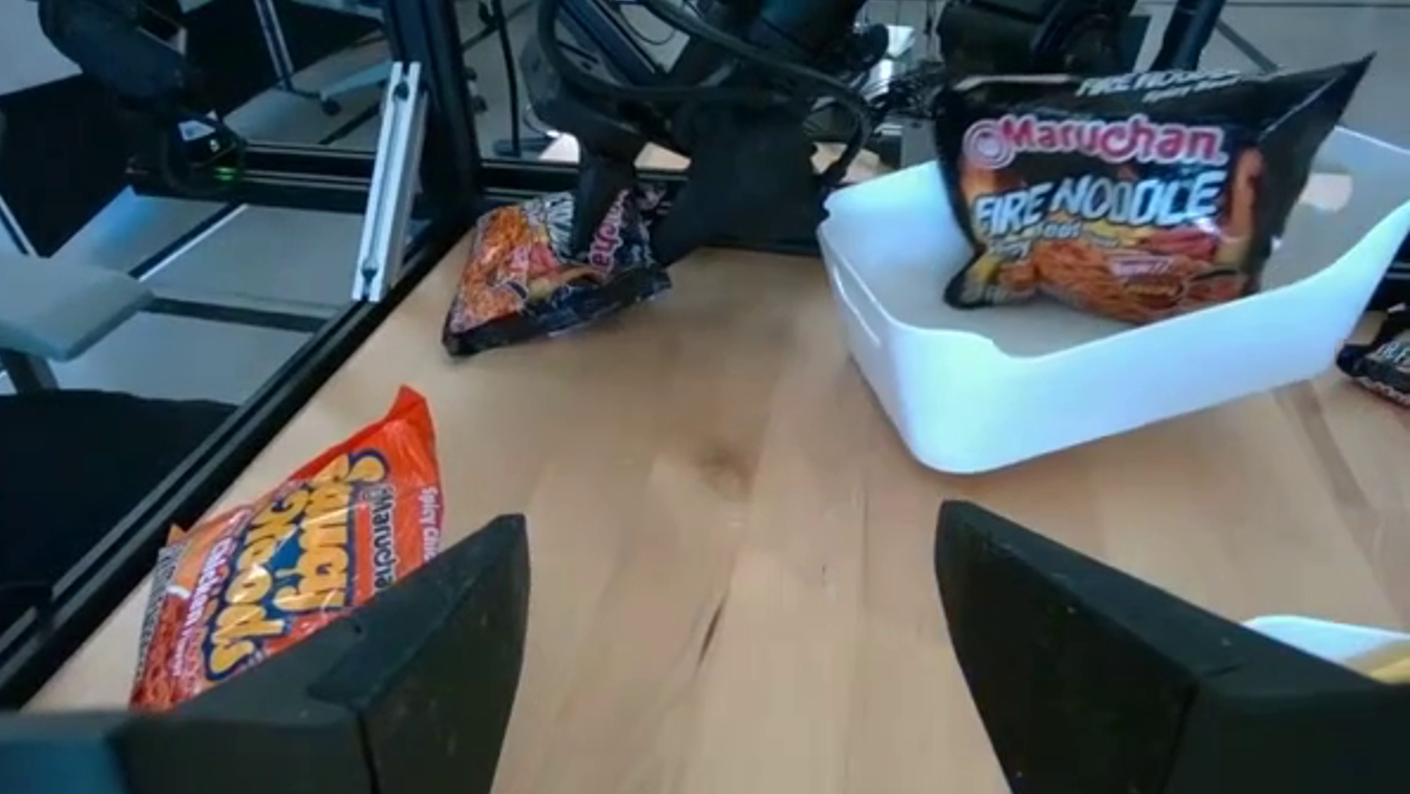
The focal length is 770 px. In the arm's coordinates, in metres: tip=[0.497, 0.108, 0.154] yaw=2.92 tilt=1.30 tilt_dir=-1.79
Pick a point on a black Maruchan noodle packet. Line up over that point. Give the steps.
Black Maruchan noodle packet: at (534, 292)
Spot straight below the gripper: below the picture
Gap right in the picture ≈ -0.076 m
Gap up in the picture ≈ 0.296 m
Picture right, in the arm's axes = (cos(yaw), sin(yaw)) = (cos(2.92), sin(2.92)) = (-0.976, 0.220)
Picture up, in the arm's axes = (-sin(yaw), cos(yaw)) = (-0.220, -0.976)
Move = gap right × picture right + gap up × picture up = -0.076 × (-0.976, 0.220) + 0.296 × (-0.220, -0.976) = (0.009, -0.306) m
Goal = tip + move = (0.497, 0.108) + (0.009, -0.306) = (0.506, -0.198) m
Length of the move = √(0.009² + (-0.306)²) = 0.306 m
Lined up already (within 0.02 m)? 0.306 ≥ 0.02, so no
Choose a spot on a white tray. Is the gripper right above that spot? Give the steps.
White tray: at (1013, 380)
Spot straight below the gripper: below the picture
Gap right in the picture ≈ 0.121 m
Gap up in the picture ≈ 0.156 m
Picture right, in the arm's axes = (cos(yaw), sin(yaw)) = (cos(2.92), sin(2.92)) = (-0.976, 0.220)
Picture up, in the arm's axes = (-sin(yaw), cos(yaw)) = (-0.220, -0.976)
Move = gap right × picture right + gap up × picture up = 0.121 × (-0.976, 0.220) + 0.156 × (-0.220, -0.976) = (-0.152, -0.126) m
Goal = tip + move = (0.497, 0.108) + (-0.152, -0.126) = (0.345, -0.018) m
Length of the move = √((-0.152)² + (-0.126)²) = 0.197 m
Lined up (within 0.02 m)? 0.197 ≥ 0.02, so no
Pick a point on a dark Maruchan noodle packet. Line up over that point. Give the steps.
Dark Maruchan noodle packet: at (1129, 176)
Spot straight below the gripper: below the picture
Gap right in the picture ≈ 0.180 m
Gap up in the picture ≈ 0.223 m
Picture right, in the arm's axes = (cos(yaw), sin(yaw)) = (cos(2.92), sin(2.92)) = (-0.976, 0.220)
Picture up, in the arm's axes = (-sin(yaw), cos(yaw)) = (-0.220, -0.976)
Move = gap right × picture right + gap up × picture up = 0.180 × (-0.976, 0.220) + 0.223 × (-0.220, -0.976) = (-0.225, -0.178) m
Goal = tip + move = (0.497, 0.108) + (-0.225, -0.178) = (0.272, -0.070) m
Length of the move = √((-0.225)² + (-0.178)²) = 0.287 m
Lined up already (within 0.02 m)? 0.287 ≥ 0.02, so no
